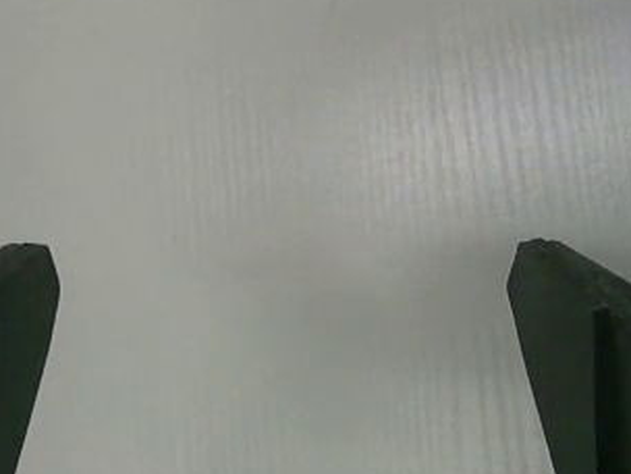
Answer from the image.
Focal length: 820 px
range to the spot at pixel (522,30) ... 0.195m
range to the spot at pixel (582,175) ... 0.190m
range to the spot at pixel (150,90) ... 0.270m
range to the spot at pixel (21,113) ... 0.314m
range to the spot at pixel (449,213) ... 0.210m
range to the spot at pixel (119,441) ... 0.292m
